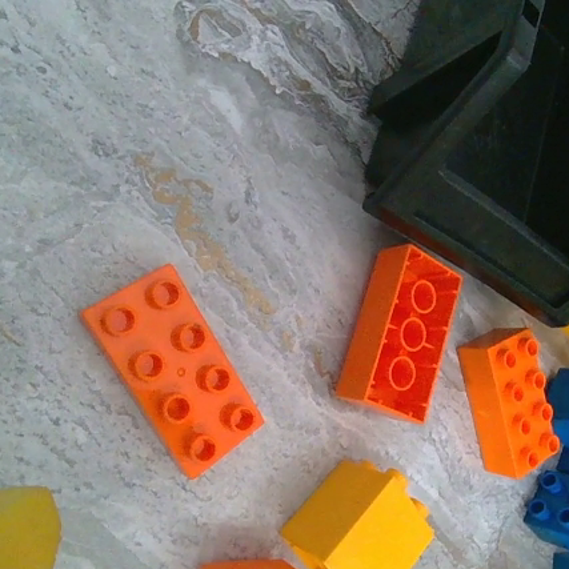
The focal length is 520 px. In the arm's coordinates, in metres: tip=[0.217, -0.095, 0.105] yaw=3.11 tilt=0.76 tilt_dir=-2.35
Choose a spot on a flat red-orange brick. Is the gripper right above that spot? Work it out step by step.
Flat red-orange brick: at (173, 369)
Spot straight below the gripper: (171, 451)
Gap right in the image ≈ 0.000 m
Gap up in the image ≈ 0.025 m
Image right, in the arm's axes = (cos(yaw), sin(yaw)) = (cos(3.11), sin(3.11)) = (-1.000, 0.032)
Image up, in the arm's axes = (-sin(yaw), cos(yaw)) = (-0.032, -1.000)
Move = gap right × image right + gap up × image up = 0.000 × (-1.000, 0.032) + 0.025 × (-0.032, -1.000) = (-0.001, -0.025) m
Goal = tip + move = (0.217, -0.095) + (-0.001, -0.025) = (0.216, -0.120) m
Distance to move = √((-0.001)² + (-0.025)²) = 0.025 m
Lined up (within 0.02 m)? 0.025 ≥ 0.02, so no
